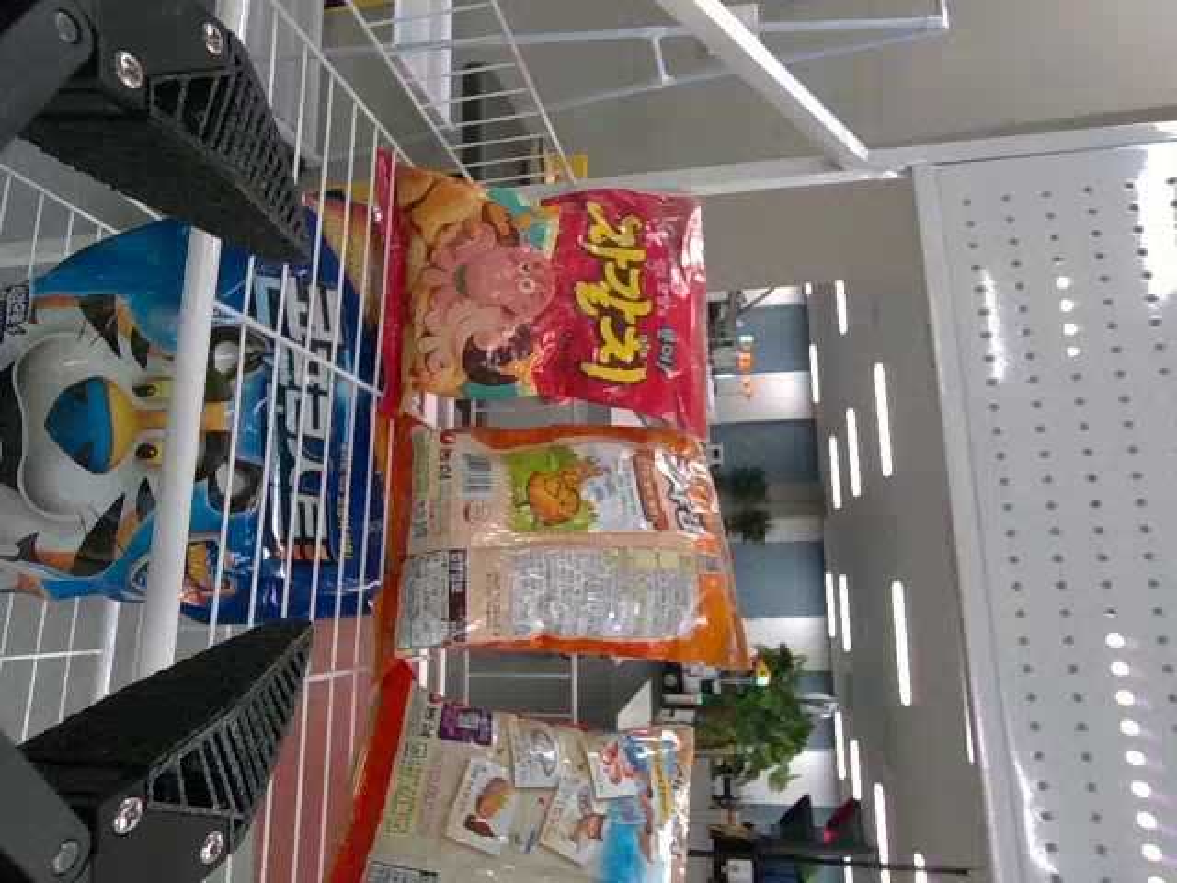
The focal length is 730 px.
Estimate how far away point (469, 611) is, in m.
0.397
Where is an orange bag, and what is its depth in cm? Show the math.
Position in the image: (558, 538)
Opposite edges: (388, 544), (725, 542)
Span in pixels = √((725 − 388)² + (544 − 542)²) = 337 px
True span ≈ 20.7 cm
Distance = focal length × true span ÷ span in pixels = 730 × 20.7 ÷ 337 = 44.8 cm
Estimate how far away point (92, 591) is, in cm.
42.7
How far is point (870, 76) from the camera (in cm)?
165.1
